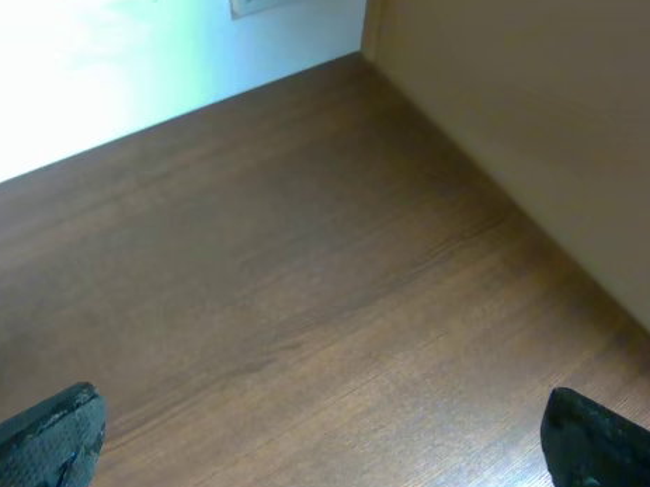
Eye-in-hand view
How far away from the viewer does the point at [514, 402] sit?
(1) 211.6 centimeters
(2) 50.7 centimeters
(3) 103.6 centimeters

2

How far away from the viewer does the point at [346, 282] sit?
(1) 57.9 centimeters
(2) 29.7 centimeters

1

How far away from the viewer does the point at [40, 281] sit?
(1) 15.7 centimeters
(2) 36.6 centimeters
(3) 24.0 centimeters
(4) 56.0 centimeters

4

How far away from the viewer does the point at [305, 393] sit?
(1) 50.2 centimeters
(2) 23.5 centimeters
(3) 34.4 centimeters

1

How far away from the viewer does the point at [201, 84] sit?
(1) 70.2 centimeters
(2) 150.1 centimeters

1

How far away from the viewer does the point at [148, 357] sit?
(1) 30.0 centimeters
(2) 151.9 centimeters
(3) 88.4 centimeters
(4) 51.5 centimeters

4

